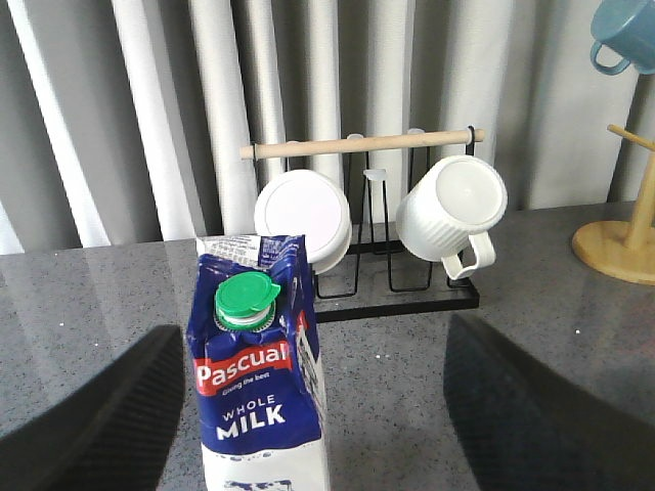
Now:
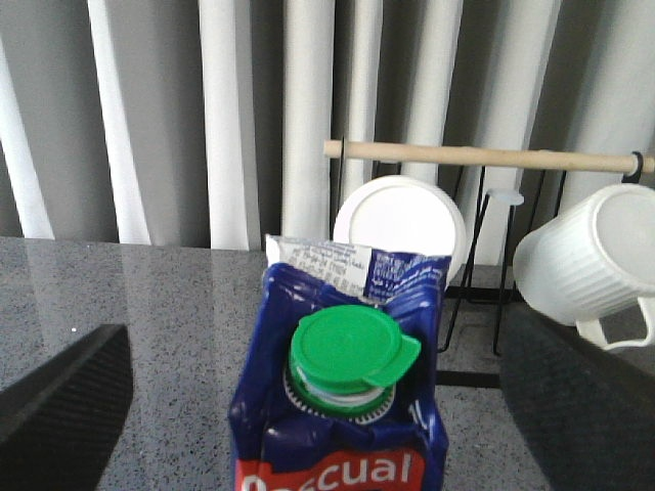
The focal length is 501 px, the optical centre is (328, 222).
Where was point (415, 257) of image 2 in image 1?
[286, 237]
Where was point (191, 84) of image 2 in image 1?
[124, 105]
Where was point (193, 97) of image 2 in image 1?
[127, 116]
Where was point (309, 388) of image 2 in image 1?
[226, 318]
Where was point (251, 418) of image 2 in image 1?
[197, 338]
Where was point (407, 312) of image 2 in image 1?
[280, 271]
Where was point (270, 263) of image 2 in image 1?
[199, 254]
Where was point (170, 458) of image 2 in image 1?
hidden
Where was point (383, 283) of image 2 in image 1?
[269, 256]
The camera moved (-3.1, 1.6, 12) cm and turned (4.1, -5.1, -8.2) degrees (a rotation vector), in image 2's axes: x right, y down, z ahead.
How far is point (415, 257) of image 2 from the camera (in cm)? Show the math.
Same point in image 1: (286, 237)
Lens distortion: small
With the camera's turn undone = (286, 237) rotated by (-4.1, 5.1, 8.2) degrees = (326, 270)
Disparity in x = 326 - 415 = -89 px
Pixels from centre = 326 - 328 = -2 px
Depth = (focal length · move right - pixels from centre · move ahead) / disparity = (501 · (-3.1) - (-2) · 12) / (-89) = (-1553.1 - (-24)) / (-89) = -1529.1 / (-89) = 17.2 cm
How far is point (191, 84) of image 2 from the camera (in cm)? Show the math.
Same point in image 1: (124, 105)
Lens distortion: small
With the camera's turn undone = (124, 105) rotated by (-4.1, 5.1, 8.2) degrees = (192, 122)
Disparity in y = 122 - 84 = 38 px
Pixels from centre = 122 - 222 = -100 px
Depth = (focal length · move down - pixels from centre · move ahead) / disparity = (501 · 1.6 - (-100) · 12) / 38 = (801.6 - (-1200)) / 38 = 2001.6 / 38 = 52.7 cm
